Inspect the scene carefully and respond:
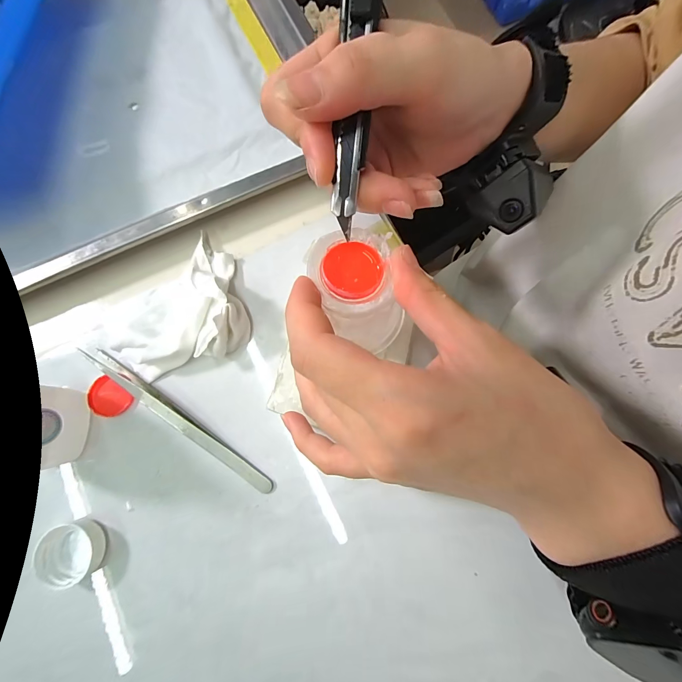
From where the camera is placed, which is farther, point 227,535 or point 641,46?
point 641,46

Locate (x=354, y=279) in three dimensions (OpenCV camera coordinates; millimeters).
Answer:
(6, -26, 138)

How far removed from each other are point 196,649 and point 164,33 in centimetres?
41.8

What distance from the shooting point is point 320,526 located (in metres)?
0.176

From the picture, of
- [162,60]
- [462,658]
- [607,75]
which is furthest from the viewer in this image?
[162,60]

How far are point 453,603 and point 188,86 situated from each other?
0.372 m

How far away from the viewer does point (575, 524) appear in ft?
0.350

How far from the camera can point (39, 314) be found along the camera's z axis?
0.203m

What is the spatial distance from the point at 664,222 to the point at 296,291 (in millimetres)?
204

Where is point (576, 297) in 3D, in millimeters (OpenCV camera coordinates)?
(165, -30, 226)

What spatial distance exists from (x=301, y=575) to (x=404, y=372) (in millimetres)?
141

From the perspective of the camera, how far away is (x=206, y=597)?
170 millimetres

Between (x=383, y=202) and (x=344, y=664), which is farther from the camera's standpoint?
(x=344, y=664)

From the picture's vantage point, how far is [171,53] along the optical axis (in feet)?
0.825

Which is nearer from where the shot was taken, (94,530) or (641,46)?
(94,530)

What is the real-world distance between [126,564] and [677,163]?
0.372 m

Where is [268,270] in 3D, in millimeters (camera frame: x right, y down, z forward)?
(-48, -46, 213)

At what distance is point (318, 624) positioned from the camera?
163 mm

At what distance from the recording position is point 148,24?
258mm

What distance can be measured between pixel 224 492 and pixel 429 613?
12.5 cm

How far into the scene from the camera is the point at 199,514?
17.9 centimetres

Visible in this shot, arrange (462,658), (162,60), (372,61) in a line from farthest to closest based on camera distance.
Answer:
(162,60) → (462,658) → (372,61)

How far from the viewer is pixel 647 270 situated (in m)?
0.170
